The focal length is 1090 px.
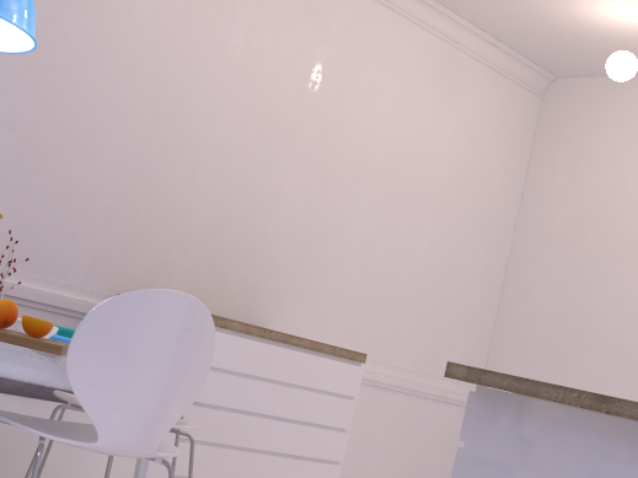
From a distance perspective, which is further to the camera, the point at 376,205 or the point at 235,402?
the point at 376,205

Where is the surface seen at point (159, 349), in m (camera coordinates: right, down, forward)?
(-0.38, 0.27, 2.60)

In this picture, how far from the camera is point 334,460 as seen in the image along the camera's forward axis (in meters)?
5.16

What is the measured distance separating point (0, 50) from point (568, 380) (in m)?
4.60

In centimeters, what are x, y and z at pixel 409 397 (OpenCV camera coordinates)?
(54, 95, 663)

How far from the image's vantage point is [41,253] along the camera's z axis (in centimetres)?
472

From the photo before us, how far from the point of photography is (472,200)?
6.91 m

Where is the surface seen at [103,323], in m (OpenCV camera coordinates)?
(-0.50, 0.20, 2.53)

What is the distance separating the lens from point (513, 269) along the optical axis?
7.19m

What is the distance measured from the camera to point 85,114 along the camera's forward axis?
4817 millimetres

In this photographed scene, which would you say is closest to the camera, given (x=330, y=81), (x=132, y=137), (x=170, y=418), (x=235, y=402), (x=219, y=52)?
(x=170, y=418)

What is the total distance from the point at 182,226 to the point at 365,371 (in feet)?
5.27

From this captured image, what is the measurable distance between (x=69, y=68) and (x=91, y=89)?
0.48ft

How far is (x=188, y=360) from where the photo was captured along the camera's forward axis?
2.69m

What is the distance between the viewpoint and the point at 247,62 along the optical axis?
548 cm

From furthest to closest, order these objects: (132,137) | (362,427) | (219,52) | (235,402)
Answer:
(362,427)
(219,52)
(132,137)
(235,402)

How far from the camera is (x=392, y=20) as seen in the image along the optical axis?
6.23 metres

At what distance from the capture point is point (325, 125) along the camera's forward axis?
19.4 ft

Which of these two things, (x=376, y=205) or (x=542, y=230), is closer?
(x=376, y=205)

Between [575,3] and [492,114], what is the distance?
1.17 m

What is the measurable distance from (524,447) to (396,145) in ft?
11.4

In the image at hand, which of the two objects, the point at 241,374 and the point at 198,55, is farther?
the point at 198,55

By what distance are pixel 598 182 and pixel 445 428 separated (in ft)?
5.90
